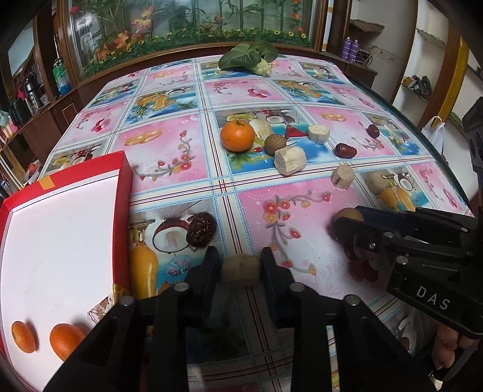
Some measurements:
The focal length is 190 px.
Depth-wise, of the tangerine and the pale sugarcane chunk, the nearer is the pale sugarcane chunk.
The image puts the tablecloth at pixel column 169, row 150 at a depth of 19.3cm.
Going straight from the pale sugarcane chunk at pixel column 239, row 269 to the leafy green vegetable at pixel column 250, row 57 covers 42.7cm.
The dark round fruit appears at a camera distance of 12.2cm.
